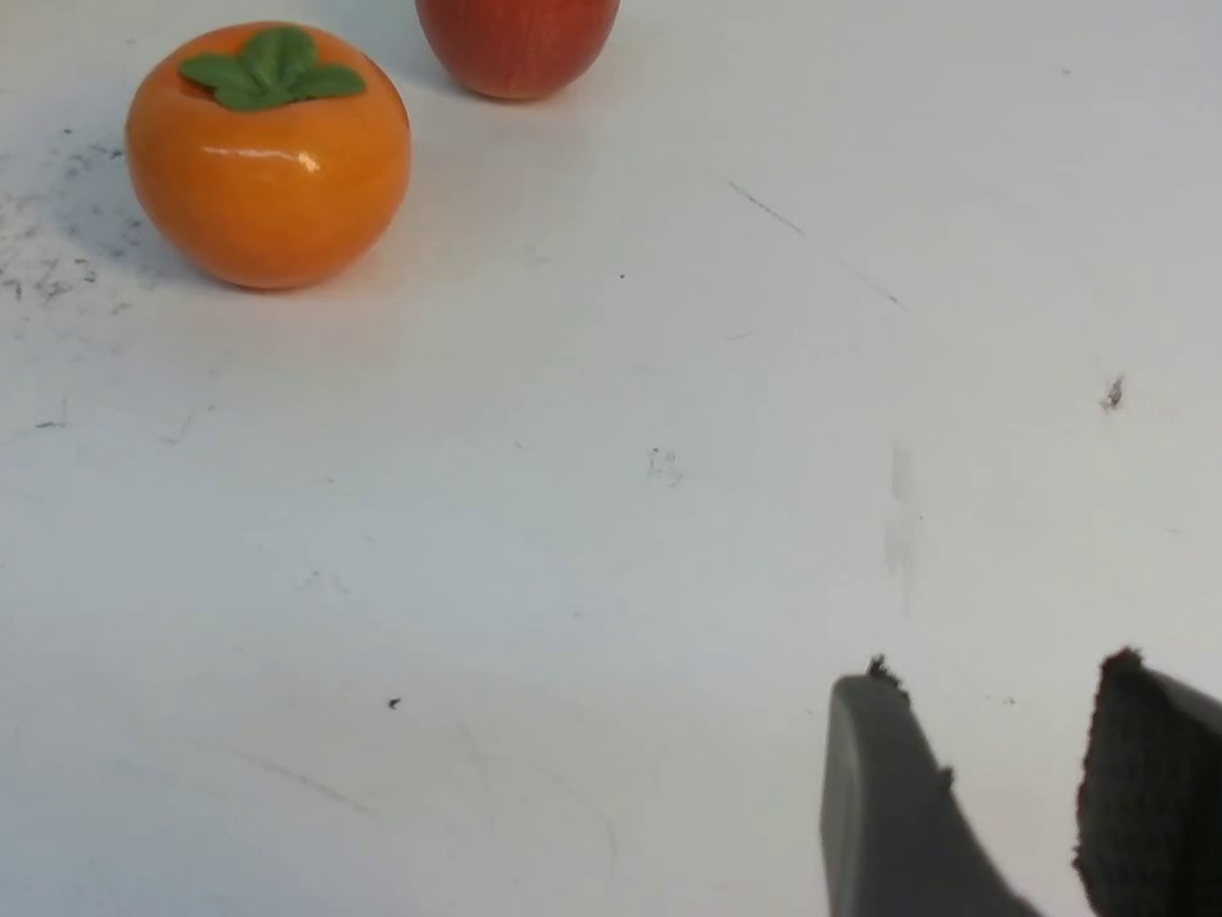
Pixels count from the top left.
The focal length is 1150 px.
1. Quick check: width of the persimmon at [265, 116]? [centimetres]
7.9 centimetres
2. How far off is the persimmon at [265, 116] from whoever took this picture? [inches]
12.8 inches
